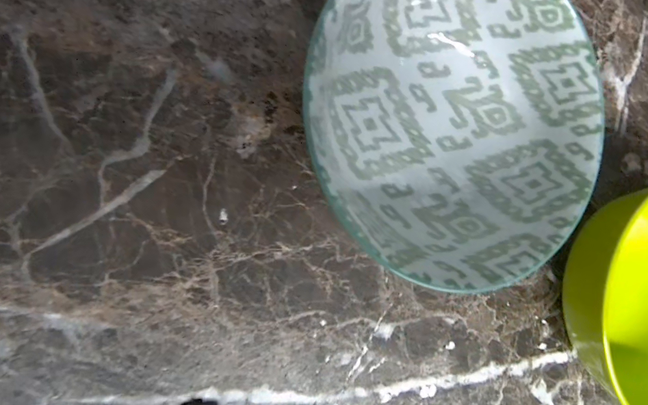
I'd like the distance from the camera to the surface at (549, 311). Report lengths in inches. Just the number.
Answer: 8.8
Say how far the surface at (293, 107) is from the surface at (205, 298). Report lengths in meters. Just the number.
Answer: 0.075
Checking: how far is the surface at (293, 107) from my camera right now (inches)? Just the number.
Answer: 7.5
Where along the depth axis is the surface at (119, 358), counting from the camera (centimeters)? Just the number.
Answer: 18.7
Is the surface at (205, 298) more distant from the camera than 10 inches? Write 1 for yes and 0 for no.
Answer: 0
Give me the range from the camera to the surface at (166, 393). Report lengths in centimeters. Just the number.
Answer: 19.0
